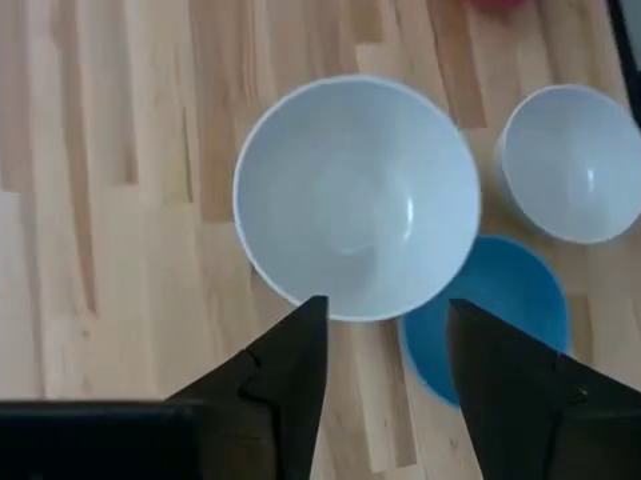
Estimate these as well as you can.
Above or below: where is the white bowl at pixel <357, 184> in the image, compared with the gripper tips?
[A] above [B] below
[A] above
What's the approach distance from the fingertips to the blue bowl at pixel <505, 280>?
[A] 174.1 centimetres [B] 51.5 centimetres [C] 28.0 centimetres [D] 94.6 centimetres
[C] 28.0 centimetres
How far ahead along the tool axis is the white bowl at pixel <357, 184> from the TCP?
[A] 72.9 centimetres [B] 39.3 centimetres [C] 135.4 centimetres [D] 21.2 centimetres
[D] 21.2 centimetres
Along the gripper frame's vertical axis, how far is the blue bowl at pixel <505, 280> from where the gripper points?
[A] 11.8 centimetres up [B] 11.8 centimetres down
[B] 11.8 centimetres down
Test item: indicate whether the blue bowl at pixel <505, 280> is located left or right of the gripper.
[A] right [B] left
[A] right
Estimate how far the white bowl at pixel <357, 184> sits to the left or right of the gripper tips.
1.0 centimetres to the left
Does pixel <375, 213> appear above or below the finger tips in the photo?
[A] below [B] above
[B] above
